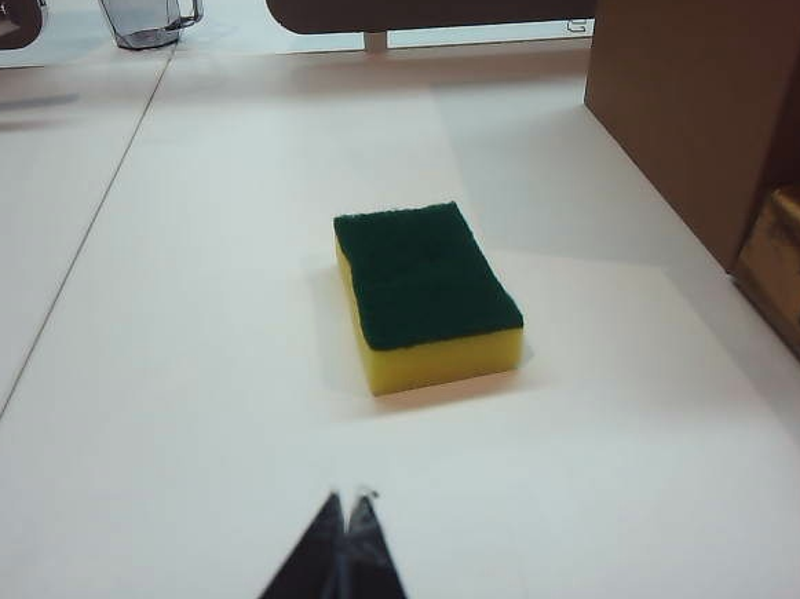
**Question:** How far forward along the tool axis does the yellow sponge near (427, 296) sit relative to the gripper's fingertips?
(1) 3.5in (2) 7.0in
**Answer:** (2)

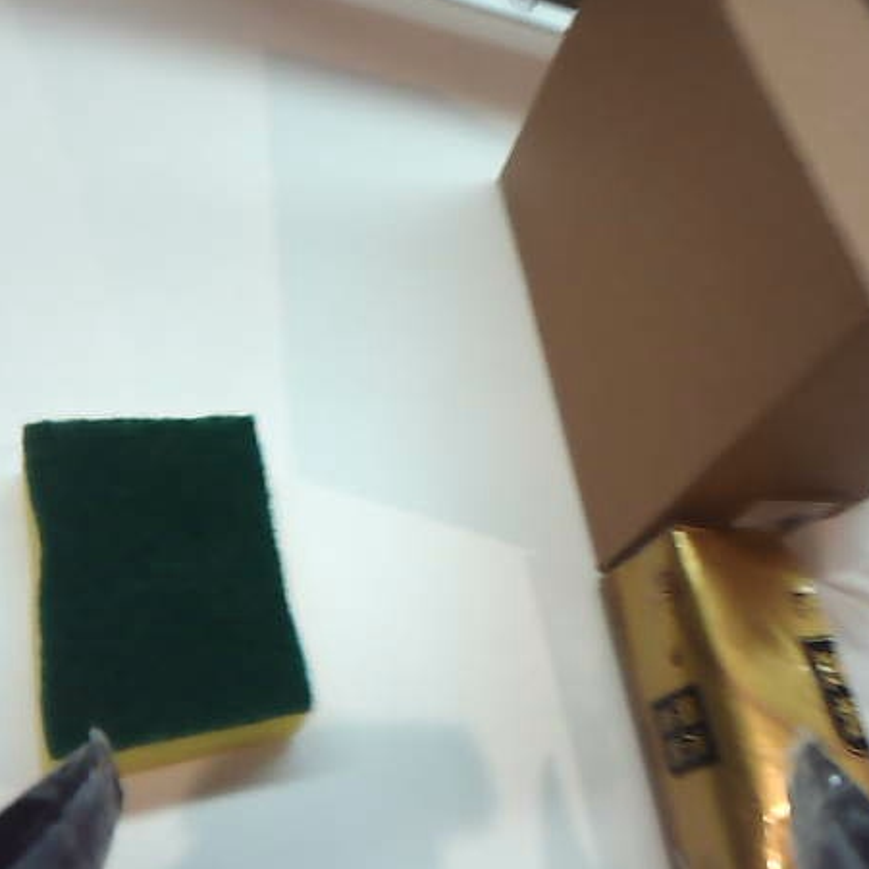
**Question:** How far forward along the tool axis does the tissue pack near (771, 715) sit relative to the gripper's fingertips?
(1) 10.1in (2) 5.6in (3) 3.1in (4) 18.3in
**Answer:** (2)

